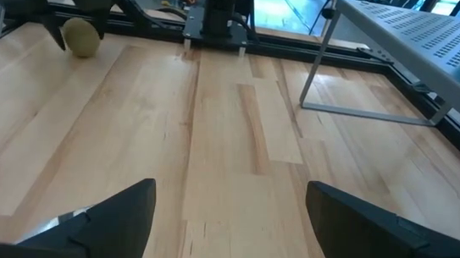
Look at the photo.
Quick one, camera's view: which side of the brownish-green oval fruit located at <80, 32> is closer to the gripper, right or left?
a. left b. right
b
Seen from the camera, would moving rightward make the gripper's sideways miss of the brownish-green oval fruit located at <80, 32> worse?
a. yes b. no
a
